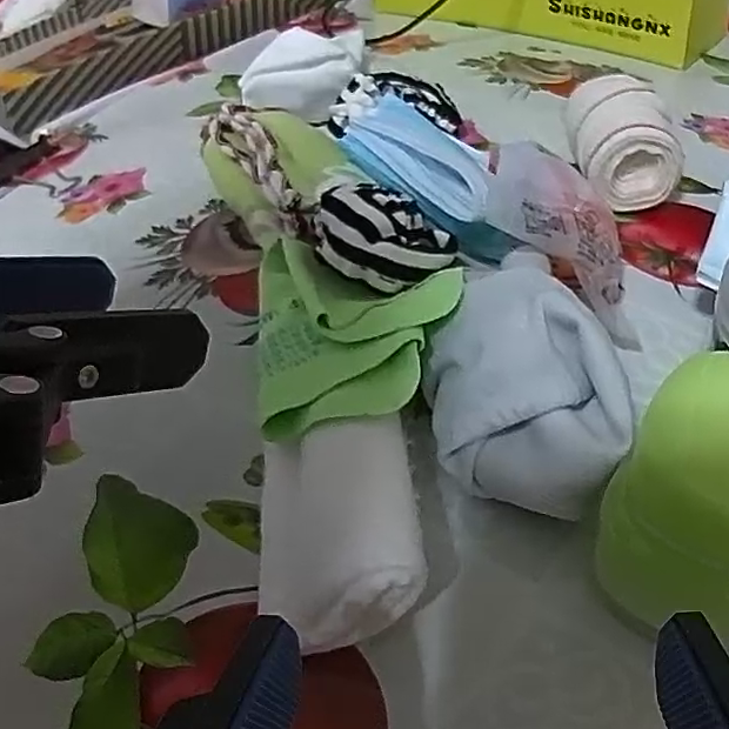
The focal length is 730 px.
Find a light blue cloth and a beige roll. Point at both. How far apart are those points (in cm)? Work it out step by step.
Light blue cloth: pixel (534, 394), depth ~ 18.5 cm
Beige roll: pixel (628, 147), depth ~ 28.5 cm
Offset in the image plane ~ 12.3 cm
Depth offset = 28.5 - 18.5 = 10.0 cm
Total distance = sqrt(offset in the image plane**2 + depth offset**2) = sqrt(12.3**2 + 10.0**2) = 15.9 cm
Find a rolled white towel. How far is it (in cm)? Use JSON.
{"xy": [346, 535], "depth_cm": 16.5}
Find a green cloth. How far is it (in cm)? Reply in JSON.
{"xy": [346, 335], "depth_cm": 20.3}
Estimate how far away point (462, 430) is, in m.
0.192
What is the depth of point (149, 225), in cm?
31.2
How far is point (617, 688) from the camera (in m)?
0.171
